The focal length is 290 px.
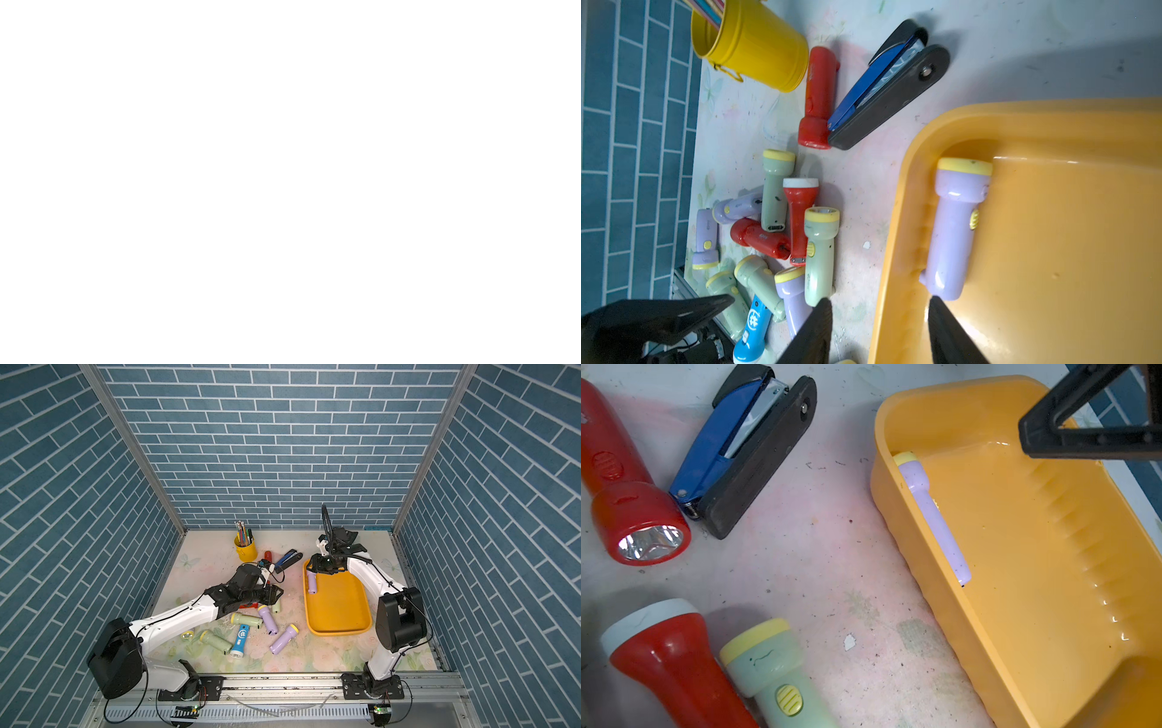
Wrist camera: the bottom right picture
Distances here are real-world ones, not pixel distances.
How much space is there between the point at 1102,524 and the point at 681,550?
40.3cm

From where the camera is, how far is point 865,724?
21.2cm

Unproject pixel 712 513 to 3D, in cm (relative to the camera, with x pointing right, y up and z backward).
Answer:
(-10.9, 1.9, -22.1)

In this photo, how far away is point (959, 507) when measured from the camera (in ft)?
1.04

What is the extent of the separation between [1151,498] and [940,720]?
56.0 centimetres

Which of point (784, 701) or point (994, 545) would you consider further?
point (994, 545)

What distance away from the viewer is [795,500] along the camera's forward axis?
0.28m

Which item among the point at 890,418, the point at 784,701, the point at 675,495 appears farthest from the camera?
the point at 890,418

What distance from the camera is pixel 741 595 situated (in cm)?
23.1

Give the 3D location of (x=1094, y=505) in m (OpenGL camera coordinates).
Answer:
(0.248, 0.042, -0.314)

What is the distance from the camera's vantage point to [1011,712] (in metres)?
0.19

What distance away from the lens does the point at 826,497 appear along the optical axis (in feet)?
0.94

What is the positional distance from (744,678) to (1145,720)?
33.8 cm

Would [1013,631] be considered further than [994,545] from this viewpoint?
No

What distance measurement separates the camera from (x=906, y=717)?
220 mm

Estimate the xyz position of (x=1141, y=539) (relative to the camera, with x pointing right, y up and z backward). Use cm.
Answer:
(28.2, 0.7, -28.5)

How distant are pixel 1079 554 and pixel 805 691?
33.7 centimetres

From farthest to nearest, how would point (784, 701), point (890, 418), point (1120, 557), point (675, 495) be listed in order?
point (1120, 557), point (890, 418), point (675, 495), point (784, 701)

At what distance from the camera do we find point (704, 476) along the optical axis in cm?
23.5

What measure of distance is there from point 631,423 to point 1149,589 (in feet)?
1.65

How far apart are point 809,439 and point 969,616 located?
22.1cm

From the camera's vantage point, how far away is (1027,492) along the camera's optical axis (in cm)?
35.8

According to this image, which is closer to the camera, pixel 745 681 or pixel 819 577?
pixel 745 681
